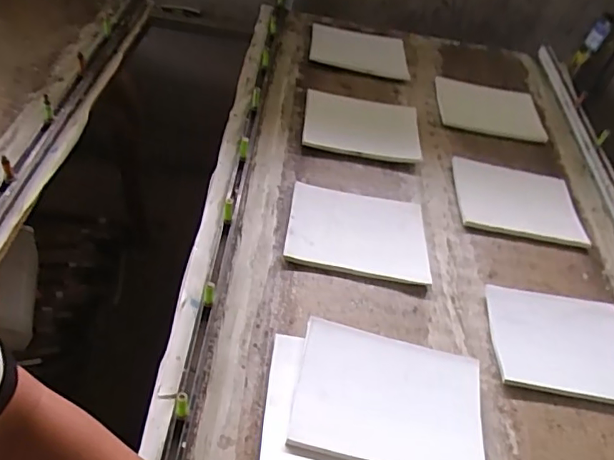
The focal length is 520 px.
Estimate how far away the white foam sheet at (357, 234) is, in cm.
100.1
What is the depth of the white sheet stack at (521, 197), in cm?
114.7
